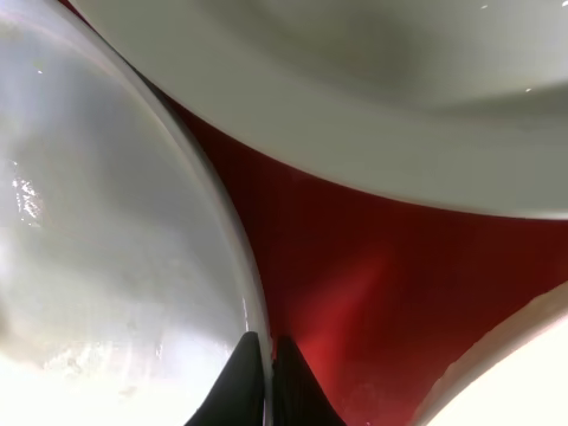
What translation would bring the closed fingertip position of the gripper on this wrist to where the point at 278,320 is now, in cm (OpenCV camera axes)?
(0.3, -0.6, 0.6)

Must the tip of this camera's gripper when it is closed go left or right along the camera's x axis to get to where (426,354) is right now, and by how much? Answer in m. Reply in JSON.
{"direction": "right", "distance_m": 0.038}

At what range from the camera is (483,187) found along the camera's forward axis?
0.07 m

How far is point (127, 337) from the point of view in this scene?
114 mm

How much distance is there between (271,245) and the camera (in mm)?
95

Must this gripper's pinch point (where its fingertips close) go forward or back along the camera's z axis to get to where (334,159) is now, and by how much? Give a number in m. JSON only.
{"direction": "back", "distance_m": 0.024}

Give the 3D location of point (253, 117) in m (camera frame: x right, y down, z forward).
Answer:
(-0.006, -0.019, 0.075)

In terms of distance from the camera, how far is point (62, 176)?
0.10m

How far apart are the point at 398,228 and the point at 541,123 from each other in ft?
0.11

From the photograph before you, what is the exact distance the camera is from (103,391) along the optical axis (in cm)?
12.3

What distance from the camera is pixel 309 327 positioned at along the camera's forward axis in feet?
0.32

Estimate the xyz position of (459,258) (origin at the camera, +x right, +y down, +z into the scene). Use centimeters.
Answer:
(3.7, 1.0, 8.3)

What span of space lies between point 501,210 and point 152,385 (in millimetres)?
107

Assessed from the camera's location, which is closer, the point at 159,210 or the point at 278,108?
the point at 278,108

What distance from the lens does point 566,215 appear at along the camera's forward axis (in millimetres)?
63

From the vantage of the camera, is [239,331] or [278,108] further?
[239,331]

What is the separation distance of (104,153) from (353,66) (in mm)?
65

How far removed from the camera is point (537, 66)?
71 millimetres

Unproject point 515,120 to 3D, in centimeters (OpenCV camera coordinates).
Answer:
(4.3, -1.7, 7.3)

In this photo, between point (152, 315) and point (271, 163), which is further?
point (152, 315)

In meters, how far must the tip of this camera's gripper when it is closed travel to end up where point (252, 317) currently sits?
0.01

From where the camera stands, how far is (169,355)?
11.2 centimetres

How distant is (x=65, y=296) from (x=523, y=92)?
12.9 cm

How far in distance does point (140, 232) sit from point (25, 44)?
56 millimetres

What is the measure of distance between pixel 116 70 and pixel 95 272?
0.06 meters
